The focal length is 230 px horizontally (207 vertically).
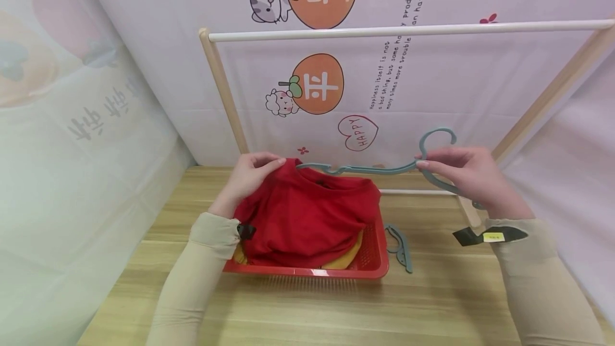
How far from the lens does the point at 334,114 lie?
1.995 ft

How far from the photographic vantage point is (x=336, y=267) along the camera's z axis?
483 mm

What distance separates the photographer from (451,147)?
362 millimetres

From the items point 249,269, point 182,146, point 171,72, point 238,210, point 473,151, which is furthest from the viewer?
point 182,146

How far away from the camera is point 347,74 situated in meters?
0.517

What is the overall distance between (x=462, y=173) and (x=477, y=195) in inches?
1.61

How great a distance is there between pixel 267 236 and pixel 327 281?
0.579 feet

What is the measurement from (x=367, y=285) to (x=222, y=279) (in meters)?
0.320

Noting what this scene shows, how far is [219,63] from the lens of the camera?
408 mm

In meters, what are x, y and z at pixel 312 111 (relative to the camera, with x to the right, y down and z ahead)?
(0.029, -0.179, 0.601)

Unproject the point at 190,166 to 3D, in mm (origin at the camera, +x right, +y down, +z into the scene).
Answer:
(-399, -24, 817)

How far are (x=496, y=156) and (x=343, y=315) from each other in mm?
500

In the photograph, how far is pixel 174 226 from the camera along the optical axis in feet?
2.042

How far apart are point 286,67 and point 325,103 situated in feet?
0.443

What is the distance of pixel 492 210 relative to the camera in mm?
338

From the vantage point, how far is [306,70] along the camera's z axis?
516 mm

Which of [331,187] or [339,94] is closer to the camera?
[331,187]

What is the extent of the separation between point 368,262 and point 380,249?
0.188 feet

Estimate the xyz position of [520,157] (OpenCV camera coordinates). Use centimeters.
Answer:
(65.5, -4.9, 68.3)

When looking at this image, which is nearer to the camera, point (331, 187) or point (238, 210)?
point (331, 187)

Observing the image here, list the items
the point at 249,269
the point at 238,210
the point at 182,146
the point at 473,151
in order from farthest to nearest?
1. the point at 182,146
2. the point at 238,210
3. the point at 249,269
4. the point at 473,151

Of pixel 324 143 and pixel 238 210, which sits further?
pixel 324 143

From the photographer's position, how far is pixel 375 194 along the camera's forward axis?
0.469 m
